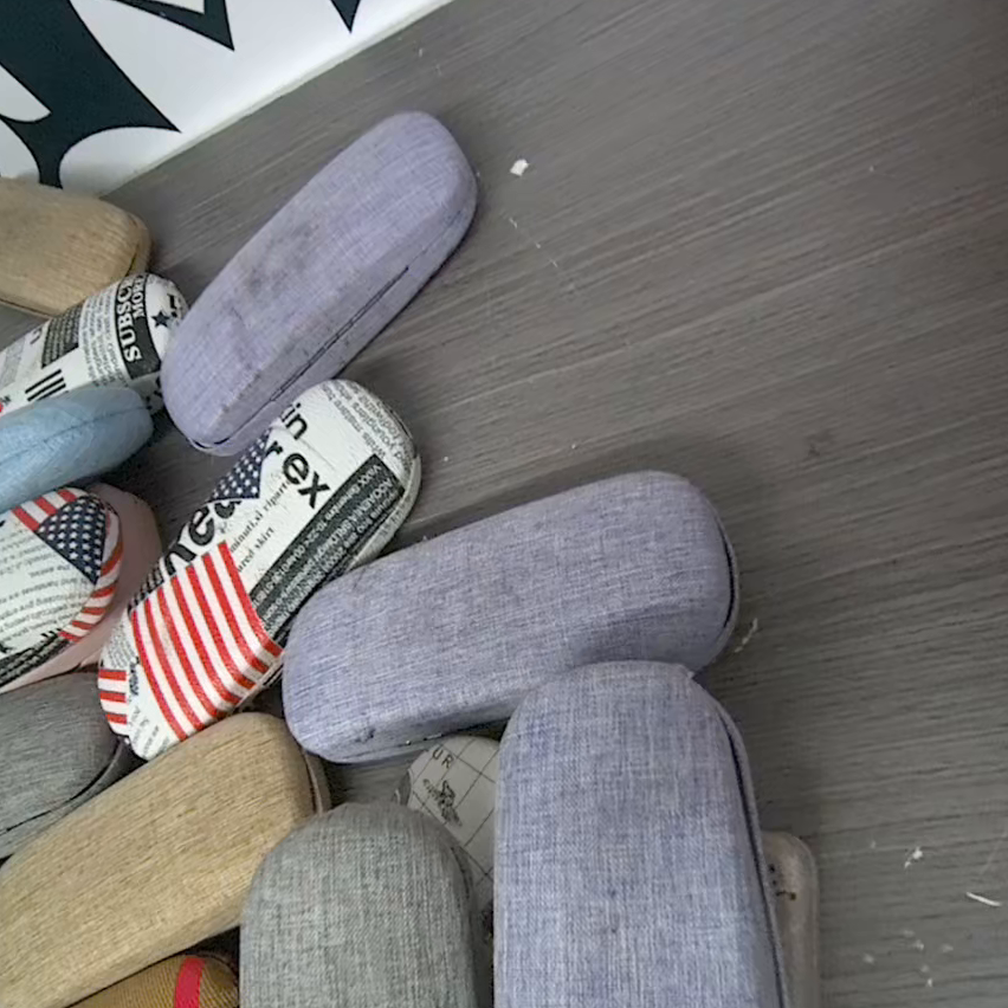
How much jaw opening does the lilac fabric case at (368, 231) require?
Approx. 5.9 cm
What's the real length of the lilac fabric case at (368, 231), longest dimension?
Approx. 15.3 cm
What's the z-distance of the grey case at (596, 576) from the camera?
Approx. 22.9 cm
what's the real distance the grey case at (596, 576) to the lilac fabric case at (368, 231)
Approx. 16.9 cm
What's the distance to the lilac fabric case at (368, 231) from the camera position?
Approx. 30.4 cm
